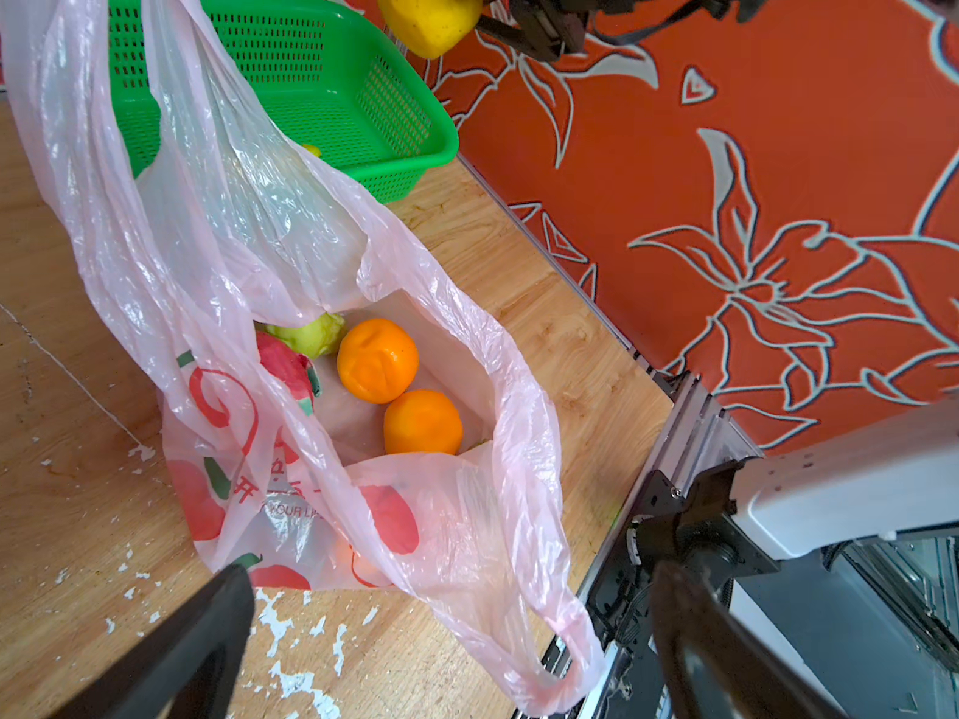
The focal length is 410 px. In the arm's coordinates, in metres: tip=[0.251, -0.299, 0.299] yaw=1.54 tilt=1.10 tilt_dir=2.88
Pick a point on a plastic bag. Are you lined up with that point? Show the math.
Plastic bag: at (242, 234)
Where the gripper would land if it went straight down: (294, 624)
Error right in the picture ≈ -0.089 m
Error up in the picture ≈ 0.193 m
Picture right, in the arm's axes = (cos(yaw), sin(yaw)) = (cos(1.54), sin(1.54)) = (0.031, 1.000)
Picture up, in the arm's axes = (-sin(yaw), cos(yaw)) = (-1.000, 0.031)
Move = error right * picture right + error up * picture up = -0.089 * (0.031, 1.000) + 0.193 * (-1.000, 0.031) = (-0.196, -0.083) m
Target = tip + move = (0.251, -0.299) + (-0.196, -0.083) = (0.055, -0.382) m
Distance to move = sqrt((-0.196)^2 + (-0.083)^2) = 0.213 m
Lined up (within 0.02 m)? 0.213 >= 0.02, so no
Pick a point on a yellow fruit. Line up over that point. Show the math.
Yellow fruit: at (421, 419)
Where the gripper would land if it went straight down: (294, 624)
Error right in the picture ≈ 0.076 m
Error up in the picture ≈ 0.149 m
Picture right, in the arm's axes = (cos(yaw), sin(yaw)) = (cos(1.54), sin(1.54)) = (0.031, 1.000)
Picture up, in the arm's axes = (-sin(yaw), cos(yaw)) = (-1.000, 0.031)
Move = error right * picture right + error up * picture up = 0.076 * (0.031, 1.000) + 0.149 * (-1.000, 0.031) = (-0.147, 0.081) m
Target = tip + move = (0.251, -0.299) + (-0.147, 0.081) = (0.104, -0.218) m
Distance to move = sqrt((-0.147)^2 + 0.081^2) = 0.168 m
Lined up before the move (within 0.02 m)? 0.168 >= 0.02, so no
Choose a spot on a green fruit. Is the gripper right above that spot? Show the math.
Green fruit: at (315, 340)
Where the gripper would land if it went straight down: (294, 624)
Error right in the picture ≈ -0.026 m, ignoring height (the point only appears right of the landing spot because of the viewpoint)
Error up in the picture ≈ 0.206 m
Picture right, in the arm's axes = (cos(yaw), sin(yaw)) = (cos(1.54), sin(1.54)) = (0.031, 1.000)
Picture up, in the arm's axes = (-sin(yaw), cos(yaw)) = (-1.000, 0.031)
Move = error right * picture right + error up * picture up = -0.026 * (0.031, 1.000) + 0.206 * (-1.000, 0.031) = (-0.207, -0.020) m
Target = tip + move = (0.251, -0.299) + (-0.207, -0.020) = (0.044, -0.319) m
Distance to move = sqrt((-0.207)^2 + (-0.020)^2) = 0.208 m
Lined up (within 0.02 m)? 0.208 >= 0.02, so no
